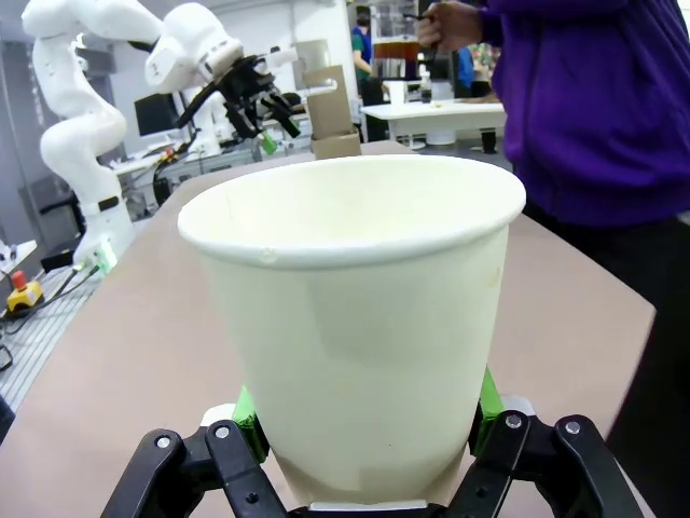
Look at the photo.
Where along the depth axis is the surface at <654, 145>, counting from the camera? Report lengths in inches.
13.2 inches.
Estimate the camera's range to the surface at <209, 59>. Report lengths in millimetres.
561 millimetres.
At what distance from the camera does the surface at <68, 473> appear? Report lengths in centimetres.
20.8 centimetres.
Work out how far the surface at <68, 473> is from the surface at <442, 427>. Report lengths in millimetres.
281 millimetres.
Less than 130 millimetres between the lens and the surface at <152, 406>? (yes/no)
No.
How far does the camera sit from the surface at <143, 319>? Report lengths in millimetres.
389 millimetres.
